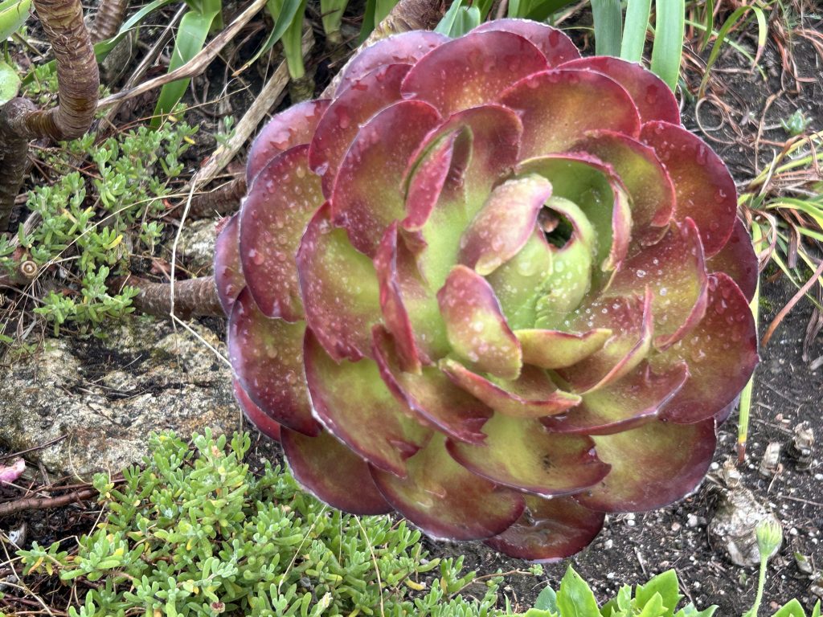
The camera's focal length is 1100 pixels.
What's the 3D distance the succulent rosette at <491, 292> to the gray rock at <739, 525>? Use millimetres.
approx. 342 mm
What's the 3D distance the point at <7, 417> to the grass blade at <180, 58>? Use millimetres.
approx. 253 mm
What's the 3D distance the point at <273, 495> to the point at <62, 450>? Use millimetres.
approx. 126 mm
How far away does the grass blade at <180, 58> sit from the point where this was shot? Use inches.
approx. 28.2 in
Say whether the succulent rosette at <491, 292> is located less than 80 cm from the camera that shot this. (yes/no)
yes
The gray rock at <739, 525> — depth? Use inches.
approx. 27.6 in
